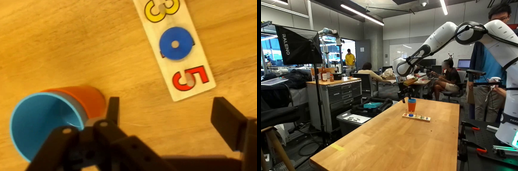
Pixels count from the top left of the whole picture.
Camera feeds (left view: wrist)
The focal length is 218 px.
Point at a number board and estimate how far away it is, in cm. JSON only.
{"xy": [156, 30], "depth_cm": 26.1}
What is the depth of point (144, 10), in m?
0.26
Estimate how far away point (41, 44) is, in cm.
30.5
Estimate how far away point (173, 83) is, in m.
0.27
